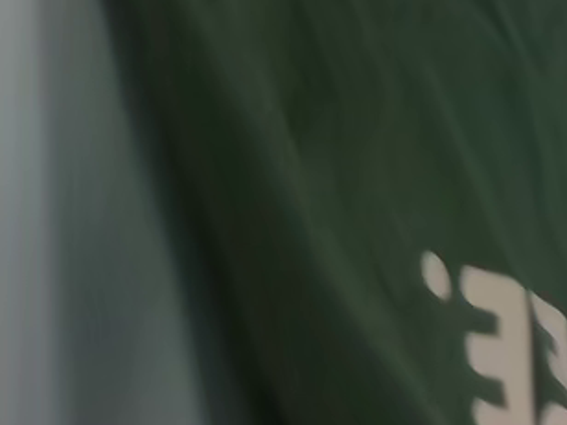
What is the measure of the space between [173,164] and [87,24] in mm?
34

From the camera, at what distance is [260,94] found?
0.263 m

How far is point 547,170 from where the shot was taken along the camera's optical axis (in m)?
0.403

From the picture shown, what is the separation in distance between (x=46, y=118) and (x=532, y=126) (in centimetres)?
23.2

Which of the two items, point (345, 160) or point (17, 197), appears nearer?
point (17, 197)

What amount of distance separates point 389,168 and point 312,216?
5.1 cm

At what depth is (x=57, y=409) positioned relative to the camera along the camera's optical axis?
0.651 feet

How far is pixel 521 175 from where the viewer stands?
0.383 m

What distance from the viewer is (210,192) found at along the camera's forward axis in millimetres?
236

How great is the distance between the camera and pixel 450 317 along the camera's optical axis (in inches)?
12.48

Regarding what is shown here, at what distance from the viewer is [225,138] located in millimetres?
241

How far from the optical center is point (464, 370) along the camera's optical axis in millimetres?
316

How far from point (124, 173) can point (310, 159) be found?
2.50 inches

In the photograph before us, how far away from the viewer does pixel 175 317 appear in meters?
0.229

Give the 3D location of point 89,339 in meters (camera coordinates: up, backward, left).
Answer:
(-0.024, -0.209, 0.036)

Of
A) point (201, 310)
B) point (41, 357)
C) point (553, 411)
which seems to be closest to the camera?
point (41, 357)

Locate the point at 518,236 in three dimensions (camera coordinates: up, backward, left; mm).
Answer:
(-8, -369, -77)

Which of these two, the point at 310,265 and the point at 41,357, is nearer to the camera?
the point at 41,357

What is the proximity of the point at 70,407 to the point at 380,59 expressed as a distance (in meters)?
0.160

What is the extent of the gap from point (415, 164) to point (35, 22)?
136 mm

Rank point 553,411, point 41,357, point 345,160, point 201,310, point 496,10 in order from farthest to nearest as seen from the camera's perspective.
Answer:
point 496,10
point 553,411
point 345,160
point 201,310
point 41,357

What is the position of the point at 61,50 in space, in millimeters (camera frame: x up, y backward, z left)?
(33, -225, 44)

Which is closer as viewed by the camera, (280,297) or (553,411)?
(280,297)
